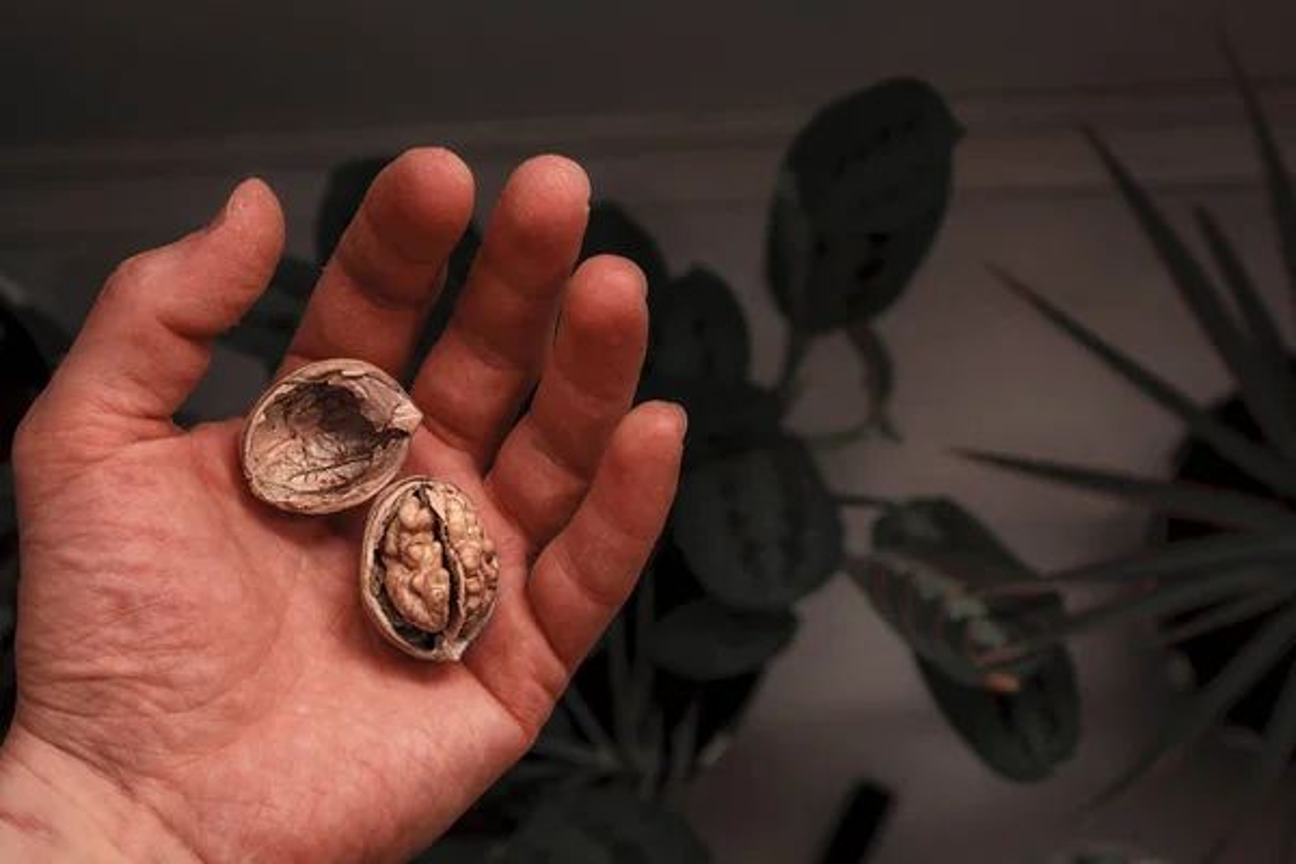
Query: Estimate the empty walnut shell half located at x=327, y=437's real width, not how big it looks in the image.
[A] 9 centimetres [B] 6 centimetres [C] 3 centimetres
Result: [C]
Query: For a 2 centimetres opening, is the walnut located at x=428, y=569 narrow enough?
[A] Yes [B] No
Result: [B]
